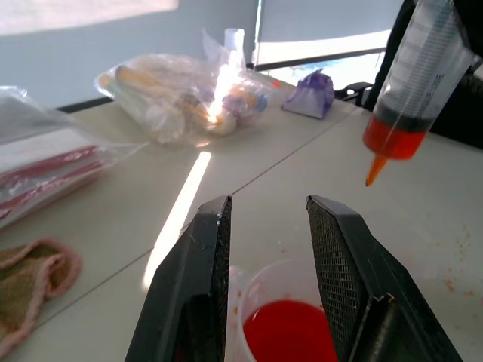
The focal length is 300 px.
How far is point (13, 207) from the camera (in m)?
0.33
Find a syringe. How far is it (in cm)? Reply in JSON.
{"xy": [433, 59], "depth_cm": 16.2}
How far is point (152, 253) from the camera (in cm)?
33.4
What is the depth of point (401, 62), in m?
0.18
